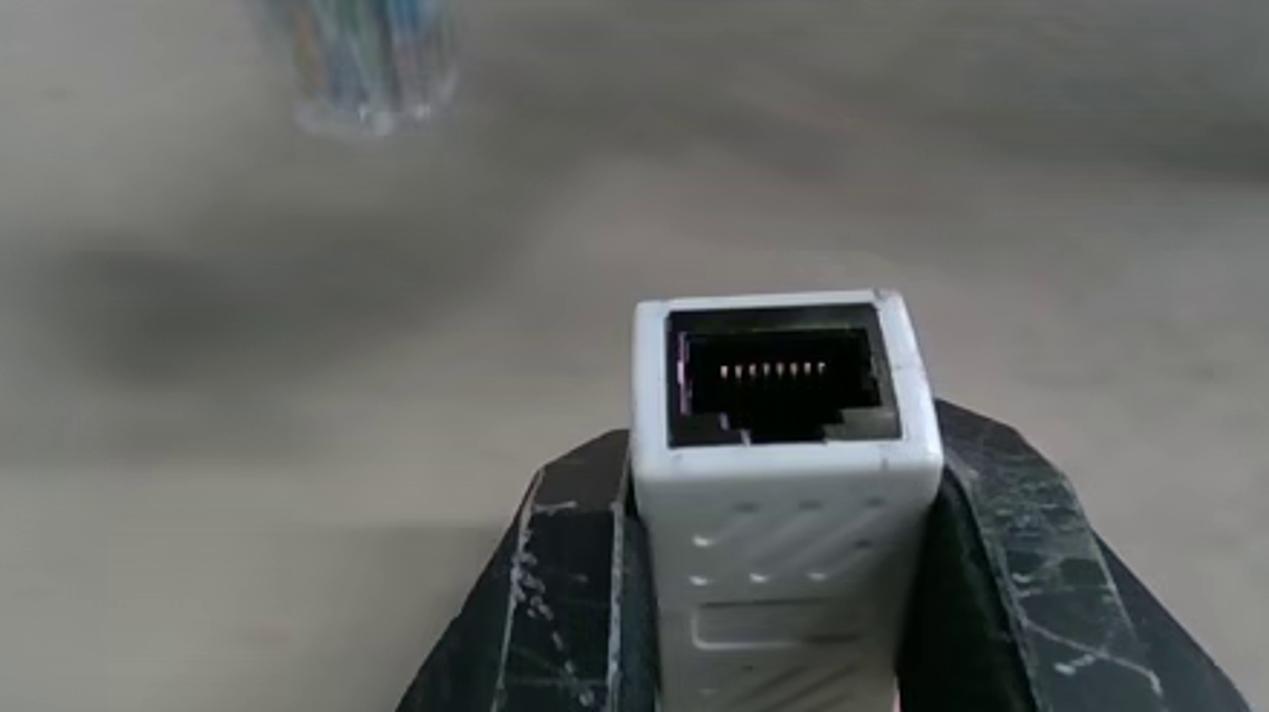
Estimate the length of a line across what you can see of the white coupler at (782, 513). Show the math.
True span ≈ 1.9 cm
Edges: (644, 520), (927, 507)
Span in pixels = √((927 - 644)² + (520 - 507)²) = 283 px
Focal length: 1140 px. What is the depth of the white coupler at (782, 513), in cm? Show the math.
Depth = focal length × true span / span in pixels = 1140 × 1.9 / 283 = 7.7 cm
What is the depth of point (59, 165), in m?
0.145
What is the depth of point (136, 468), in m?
0.115
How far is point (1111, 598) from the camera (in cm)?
6.7
